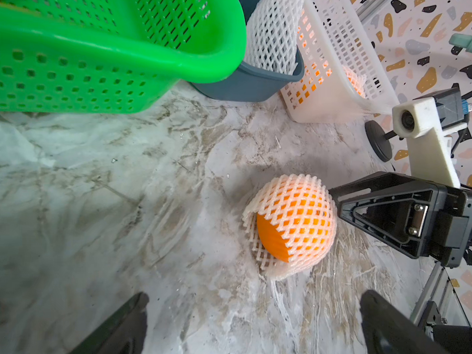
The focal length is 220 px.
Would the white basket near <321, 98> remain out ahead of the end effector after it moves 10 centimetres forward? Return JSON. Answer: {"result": true}
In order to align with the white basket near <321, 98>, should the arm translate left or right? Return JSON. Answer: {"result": "right"}
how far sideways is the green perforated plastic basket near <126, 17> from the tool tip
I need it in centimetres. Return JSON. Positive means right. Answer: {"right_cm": -11.9}
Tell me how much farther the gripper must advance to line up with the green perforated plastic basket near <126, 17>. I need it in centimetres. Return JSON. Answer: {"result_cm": 19.0}
